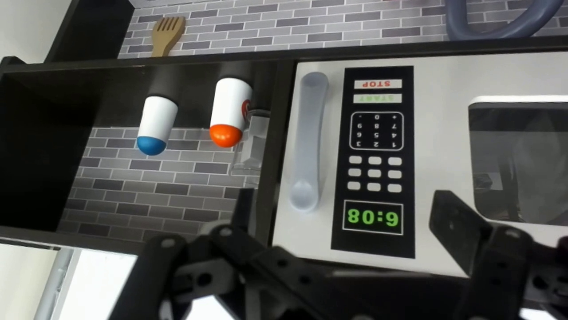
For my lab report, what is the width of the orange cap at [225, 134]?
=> Just about 27 mm.
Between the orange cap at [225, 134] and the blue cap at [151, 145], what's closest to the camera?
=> The nearer one is the orange cap.
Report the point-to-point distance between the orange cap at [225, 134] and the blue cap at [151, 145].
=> 96 mm or so.
